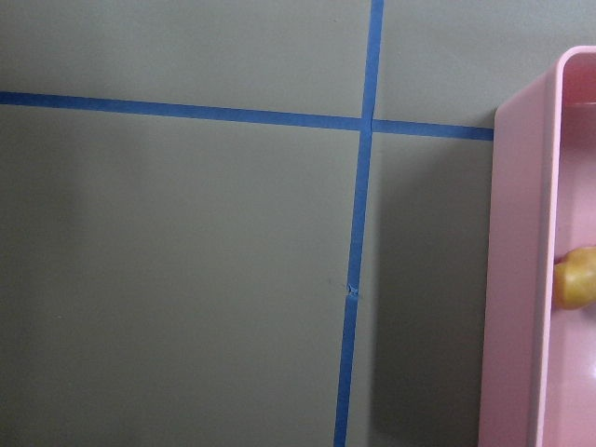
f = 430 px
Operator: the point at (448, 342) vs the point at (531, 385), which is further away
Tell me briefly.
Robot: The point at (448, 342), it's more distant.
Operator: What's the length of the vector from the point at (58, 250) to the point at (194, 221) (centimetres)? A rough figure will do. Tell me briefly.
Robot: Approximately 11 centimetres.
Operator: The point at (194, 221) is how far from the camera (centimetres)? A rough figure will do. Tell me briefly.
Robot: Looks like 35 centimetres.
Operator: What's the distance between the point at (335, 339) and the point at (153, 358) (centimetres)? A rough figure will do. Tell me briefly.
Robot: Around 15 centimetres, point to point.
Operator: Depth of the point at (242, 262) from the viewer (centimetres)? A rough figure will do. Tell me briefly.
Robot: I'd say 35 centimetres.
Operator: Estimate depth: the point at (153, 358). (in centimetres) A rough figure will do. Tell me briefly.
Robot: Approximately 35 centimetres.
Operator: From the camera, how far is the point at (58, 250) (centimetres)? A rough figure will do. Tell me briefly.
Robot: Depth: 35 centimetres.
